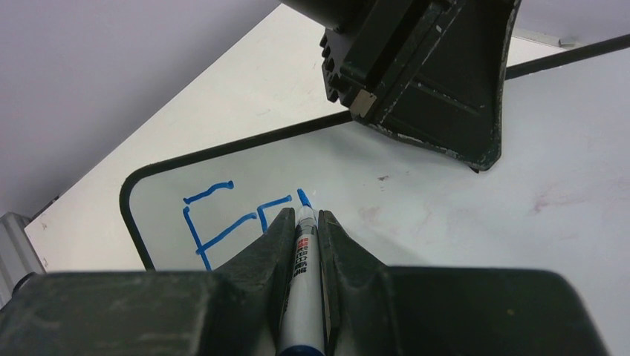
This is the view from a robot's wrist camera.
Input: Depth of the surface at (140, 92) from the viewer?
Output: 60.0 cm
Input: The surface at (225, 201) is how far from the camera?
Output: 18.9 cm
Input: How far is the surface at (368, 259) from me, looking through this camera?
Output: 8.8 cm
